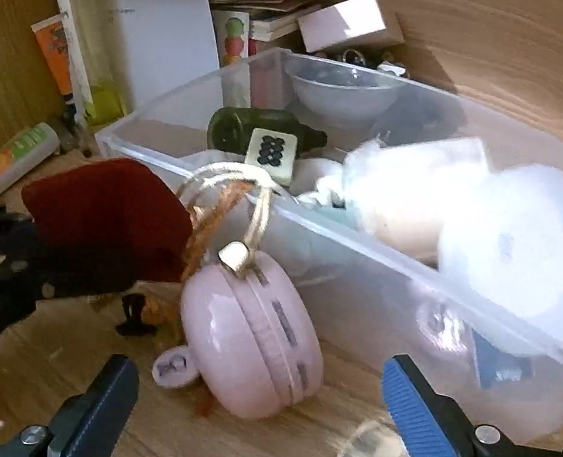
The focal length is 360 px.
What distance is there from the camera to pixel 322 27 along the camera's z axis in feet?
0.874

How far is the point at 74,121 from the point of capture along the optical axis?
0.356 meters

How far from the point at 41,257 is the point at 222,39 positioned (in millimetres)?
240

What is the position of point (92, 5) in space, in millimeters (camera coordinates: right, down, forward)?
(-171, -217, 260)

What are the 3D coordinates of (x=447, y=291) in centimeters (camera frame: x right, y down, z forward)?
(4.9, 1.7, 9.7)

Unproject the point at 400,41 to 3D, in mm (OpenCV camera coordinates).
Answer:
(111, -175, 293)

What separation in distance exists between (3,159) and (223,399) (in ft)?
1.082

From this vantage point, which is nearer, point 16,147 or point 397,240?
point 397,240

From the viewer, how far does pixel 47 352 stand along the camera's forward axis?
16.0 centimetres

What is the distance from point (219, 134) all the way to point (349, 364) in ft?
0.504

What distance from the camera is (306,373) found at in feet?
0.359

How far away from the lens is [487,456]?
6.0 centimetres

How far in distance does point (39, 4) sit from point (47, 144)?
0.582 feet

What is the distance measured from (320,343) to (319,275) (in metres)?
0.049

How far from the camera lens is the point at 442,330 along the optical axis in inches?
4.32

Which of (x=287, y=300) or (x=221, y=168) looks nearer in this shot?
(x=287, y=300)

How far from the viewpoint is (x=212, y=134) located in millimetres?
221

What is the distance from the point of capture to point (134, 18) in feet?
0.913

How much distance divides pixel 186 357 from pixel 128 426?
0.047 metres

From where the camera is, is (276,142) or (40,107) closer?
(276,142)

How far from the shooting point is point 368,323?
0.136m

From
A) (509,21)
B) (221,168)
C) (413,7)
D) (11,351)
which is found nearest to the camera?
(221,168)

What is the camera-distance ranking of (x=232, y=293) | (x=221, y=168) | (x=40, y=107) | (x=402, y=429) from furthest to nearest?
(x=40, y=107) → (x=221, y=168) → (x=232, y=293) → (x=402, y=429)
